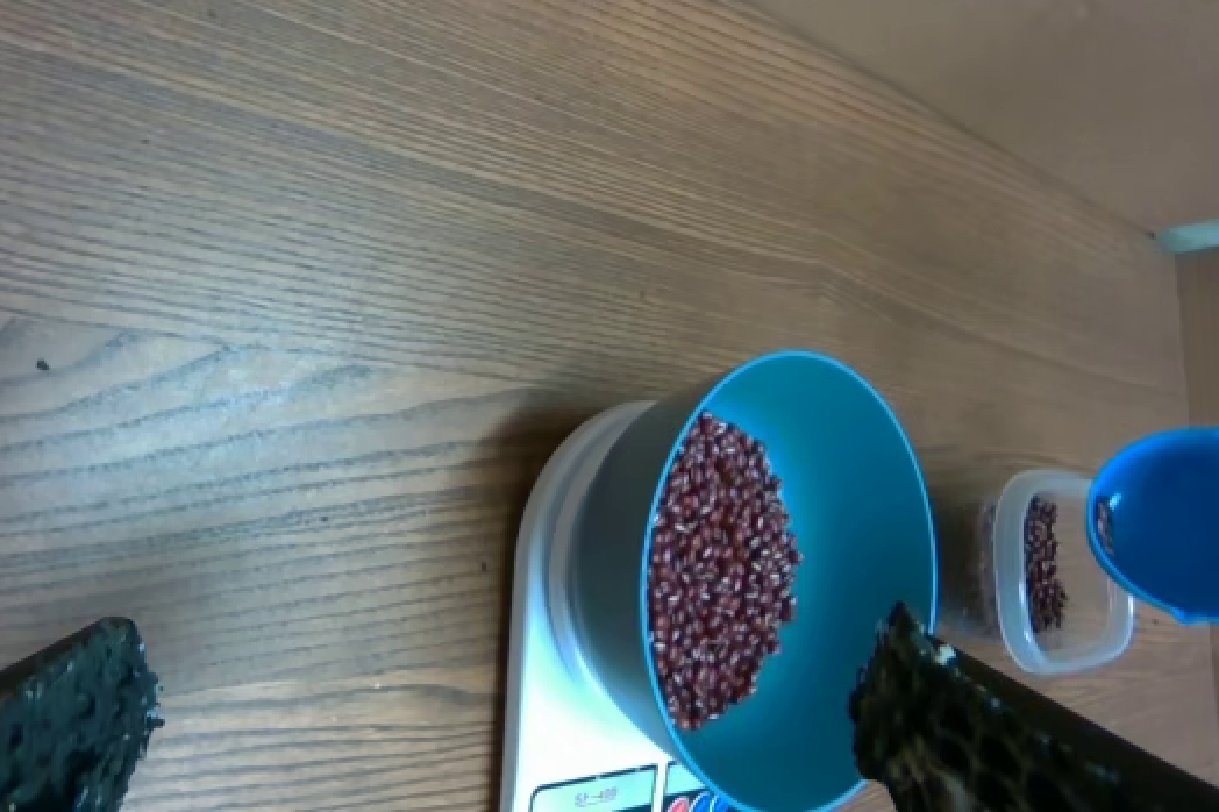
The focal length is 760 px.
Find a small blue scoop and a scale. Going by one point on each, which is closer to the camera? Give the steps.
Small blue scoop: at (1178, 489), depth: about 34.7 cm
Scale: at (582, 764), depth: about 31.1 cm
Comparison: 31.1 < 34.7
Closer to the camera: scale
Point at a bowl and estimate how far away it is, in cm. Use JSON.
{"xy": [768, 754], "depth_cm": 29.9}
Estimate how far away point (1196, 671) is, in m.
0.750
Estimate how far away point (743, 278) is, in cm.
43.0
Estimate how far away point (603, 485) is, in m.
0.274
